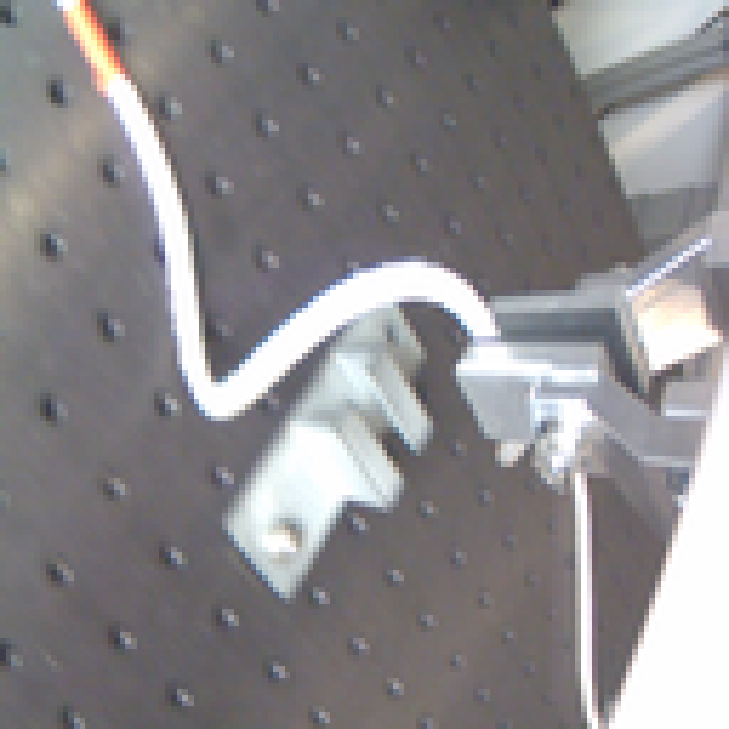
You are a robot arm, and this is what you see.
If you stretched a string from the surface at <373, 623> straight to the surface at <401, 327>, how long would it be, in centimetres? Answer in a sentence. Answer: The estimated distance from the surface at <401, 327> to the surface at <373, 623> is 8.7 cm.
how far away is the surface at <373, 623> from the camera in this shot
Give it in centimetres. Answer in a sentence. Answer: Relative to the camera, the surface at <373, 623> sits at a depth of 22.2 cm.
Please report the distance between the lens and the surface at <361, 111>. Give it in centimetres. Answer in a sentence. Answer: Looking through the camera, the surface at <361, 111> is about 22.1 cm away.
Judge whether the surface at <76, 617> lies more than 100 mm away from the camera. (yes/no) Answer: Yes.
